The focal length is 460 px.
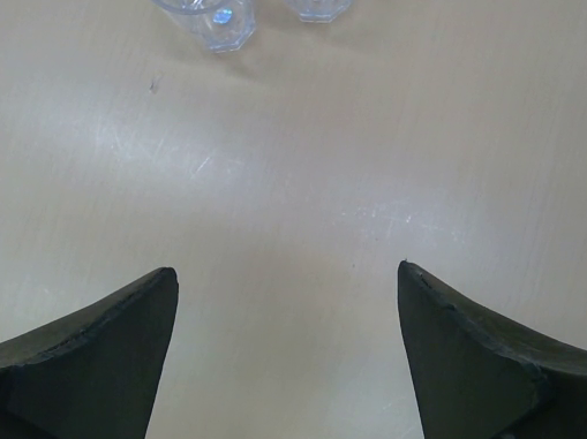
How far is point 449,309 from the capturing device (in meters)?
0.100

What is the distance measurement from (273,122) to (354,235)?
0.092m

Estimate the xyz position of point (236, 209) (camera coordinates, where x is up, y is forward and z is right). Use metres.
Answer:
(0.007, 0.301, -0.037)

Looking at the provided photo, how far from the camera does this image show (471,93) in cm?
29.6

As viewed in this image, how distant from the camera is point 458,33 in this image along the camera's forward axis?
299mm

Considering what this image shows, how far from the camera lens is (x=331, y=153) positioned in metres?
0.300

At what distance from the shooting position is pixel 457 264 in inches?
11.45

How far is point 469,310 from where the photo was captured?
0.100 metres

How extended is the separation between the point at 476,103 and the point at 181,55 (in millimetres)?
200

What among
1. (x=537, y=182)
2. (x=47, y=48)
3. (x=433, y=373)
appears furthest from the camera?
(x=47, y=48)

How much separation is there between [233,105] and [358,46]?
9.2 centimetres

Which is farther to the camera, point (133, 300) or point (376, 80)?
point (376, 80)

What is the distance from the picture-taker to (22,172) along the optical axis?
1.022ft

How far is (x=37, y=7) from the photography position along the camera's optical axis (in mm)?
317

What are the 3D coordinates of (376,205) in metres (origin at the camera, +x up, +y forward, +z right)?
(0.009, 0.296, 0.054)

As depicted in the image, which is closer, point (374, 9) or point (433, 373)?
point (433, 373)

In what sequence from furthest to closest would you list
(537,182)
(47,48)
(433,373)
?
1. (47,48)
2. (537,182)
3. (433,373)

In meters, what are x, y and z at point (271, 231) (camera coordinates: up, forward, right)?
(-0.008, 0.299, -0.014)

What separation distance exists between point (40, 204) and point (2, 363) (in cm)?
26.9

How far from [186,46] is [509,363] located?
0.297 meters

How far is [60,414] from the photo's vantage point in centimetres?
7.9

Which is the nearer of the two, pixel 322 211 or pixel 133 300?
pixel 133 300
